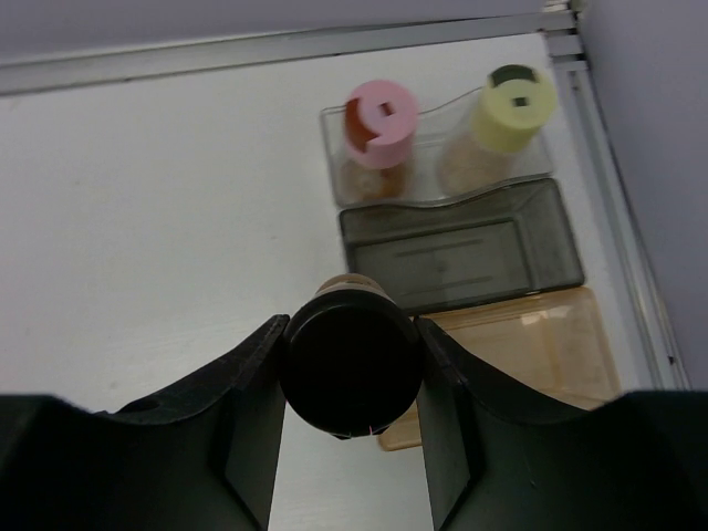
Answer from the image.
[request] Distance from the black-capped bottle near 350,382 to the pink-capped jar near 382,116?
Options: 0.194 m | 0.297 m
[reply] 0.194 m
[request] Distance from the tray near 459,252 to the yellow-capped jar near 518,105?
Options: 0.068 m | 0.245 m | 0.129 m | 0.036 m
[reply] 0.129 m
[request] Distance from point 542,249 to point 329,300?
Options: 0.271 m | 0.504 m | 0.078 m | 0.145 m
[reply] 0.271 m
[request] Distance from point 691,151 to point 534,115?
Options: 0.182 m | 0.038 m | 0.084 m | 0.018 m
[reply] 0.182 m
